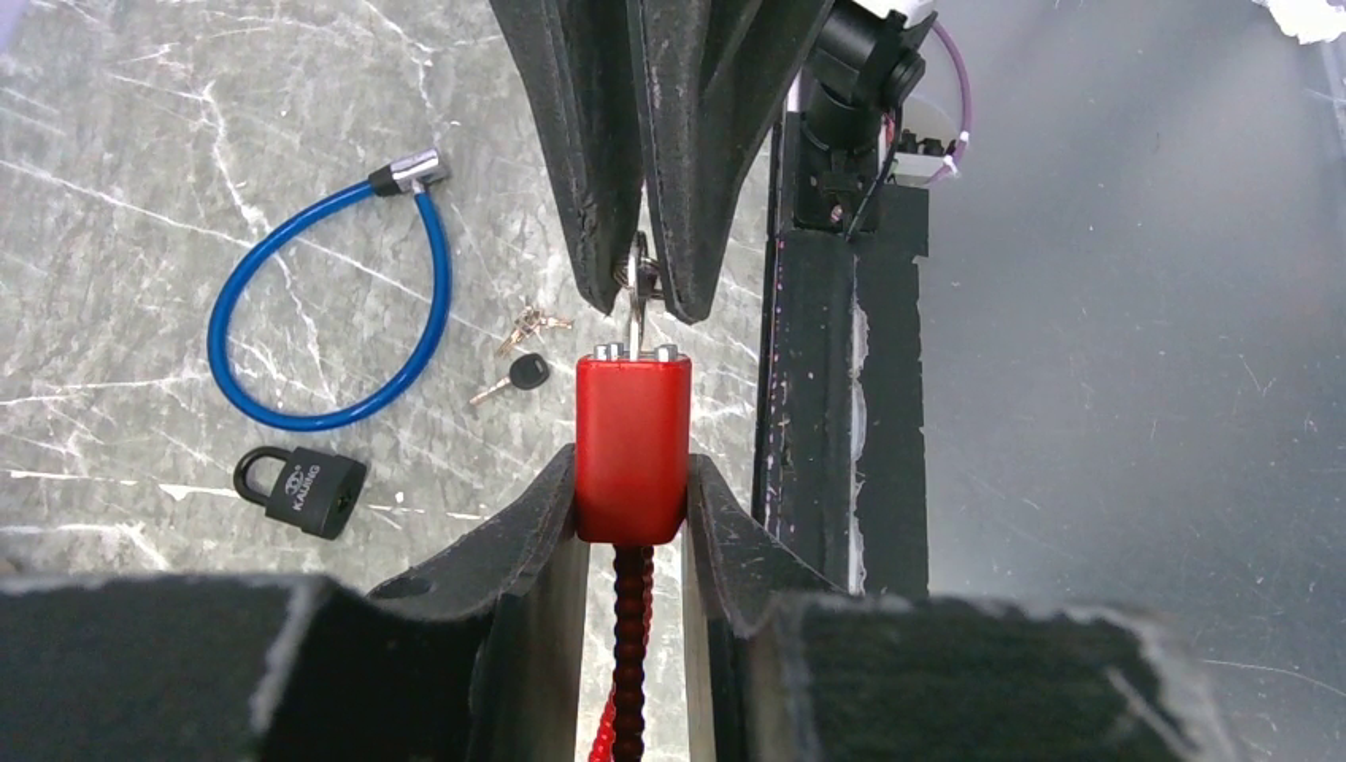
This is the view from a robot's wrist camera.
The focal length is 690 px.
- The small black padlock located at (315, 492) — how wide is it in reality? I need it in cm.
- 5.0 centimetres
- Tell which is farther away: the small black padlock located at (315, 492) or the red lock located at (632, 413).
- the small black padlock
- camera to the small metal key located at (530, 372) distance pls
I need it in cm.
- 52.5 centimetres
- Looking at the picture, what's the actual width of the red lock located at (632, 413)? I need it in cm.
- 1.8 centimetres
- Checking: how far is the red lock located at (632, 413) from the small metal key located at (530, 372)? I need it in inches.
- 16.8 inches
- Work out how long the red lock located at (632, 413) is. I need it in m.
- 0.030 metres
